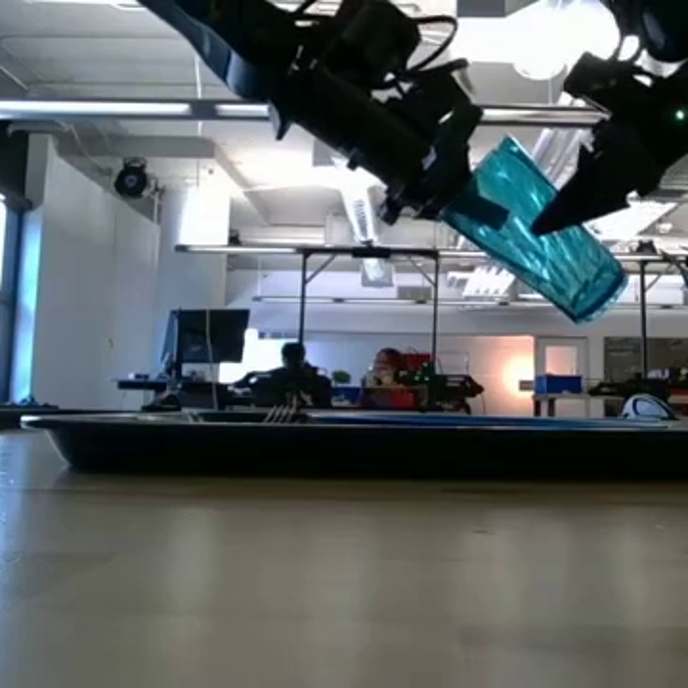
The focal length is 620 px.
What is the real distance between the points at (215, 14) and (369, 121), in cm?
14.0
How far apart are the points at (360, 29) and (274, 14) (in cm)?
7.5
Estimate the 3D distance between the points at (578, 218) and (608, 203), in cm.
2.5
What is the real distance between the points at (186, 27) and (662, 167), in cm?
38.2
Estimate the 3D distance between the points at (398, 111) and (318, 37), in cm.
8.7
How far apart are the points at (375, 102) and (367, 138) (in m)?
0.032
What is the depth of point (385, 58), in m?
0.538
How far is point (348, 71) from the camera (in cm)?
54.4
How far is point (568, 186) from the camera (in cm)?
46.7
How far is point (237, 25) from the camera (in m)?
0.480
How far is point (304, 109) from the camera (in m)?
0.516
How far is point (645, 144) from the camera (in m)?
0.416
